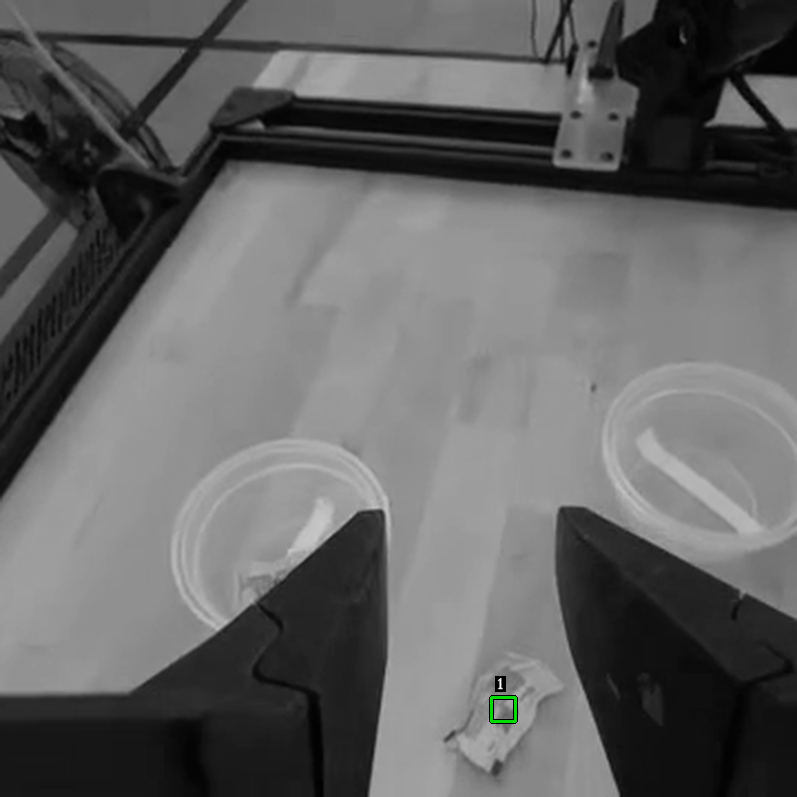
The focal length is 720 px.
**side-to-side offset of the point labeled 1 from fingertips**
3.8 cm to the right, approximately.

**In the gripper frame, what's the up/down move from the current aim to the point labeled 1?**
Jog 19.2 cm down.

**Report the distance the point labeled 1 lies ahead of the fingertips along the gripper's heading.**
16.9 cm forward.

